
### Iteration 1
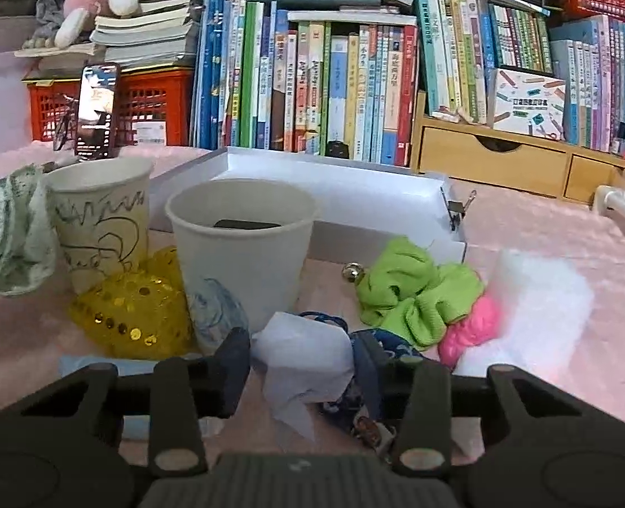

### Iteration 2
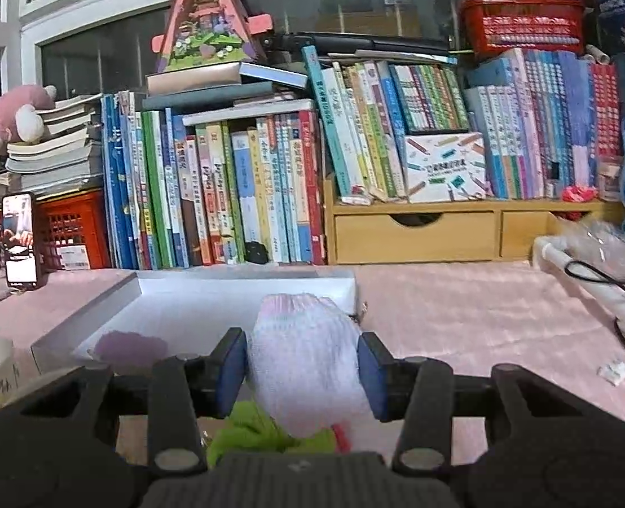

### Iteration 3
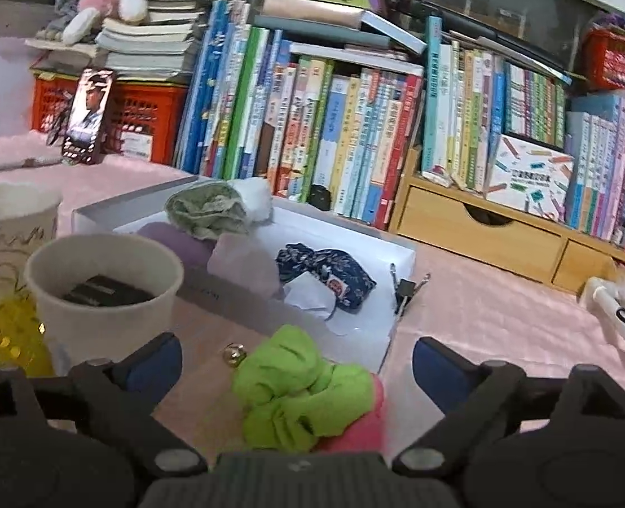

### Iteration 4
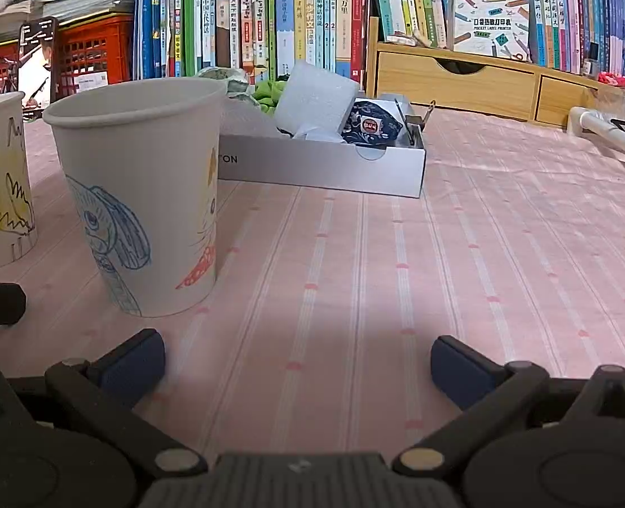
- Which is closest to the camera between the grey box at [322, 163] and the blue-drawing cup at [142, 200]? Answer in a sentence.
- Of the grey box at [322, 163] and the blue-drawing cup at [142, 200], the lower depth value goes to the blue-drawing cup.
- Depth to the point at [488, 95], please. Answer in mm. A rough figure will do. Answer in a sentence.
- The camera is separated from the point at [488, 95] by 527 millimetres.
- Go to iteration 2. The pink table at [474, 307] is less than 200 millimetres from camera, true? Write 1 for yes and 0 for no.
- 0
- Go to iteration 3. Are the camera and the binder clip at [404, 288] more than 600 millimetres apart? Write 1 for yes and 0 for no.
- 0
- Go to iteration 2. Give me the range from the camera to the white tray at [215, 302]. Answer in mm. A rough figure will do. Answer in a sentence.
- From where the picture was taken, the white tray at [215, 302] is about 503 millimetres away.
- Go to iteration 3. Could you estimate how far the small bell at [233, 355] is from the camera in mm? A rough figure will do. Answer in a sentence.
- The camera sees the small bell at [233, 355] at a depth of 222 millimetres.
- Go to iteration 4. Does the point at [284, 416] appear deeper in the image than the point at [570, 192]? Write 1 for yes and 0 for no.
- 0
